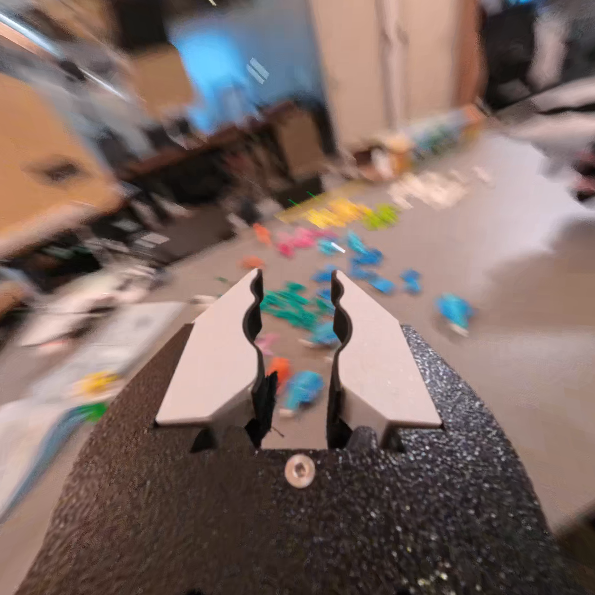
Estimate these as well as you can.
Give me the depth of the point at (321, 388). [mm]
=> 228
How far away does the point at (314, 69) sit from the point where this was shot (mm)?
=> 3410
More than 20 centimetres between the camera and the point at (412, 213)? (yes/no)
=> yes
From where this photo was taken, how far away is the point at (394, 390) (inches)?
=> 2.8
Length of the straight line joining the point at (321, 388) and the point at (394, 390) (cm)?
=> 16.8
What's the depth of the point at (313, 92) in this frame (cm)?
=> 353.8
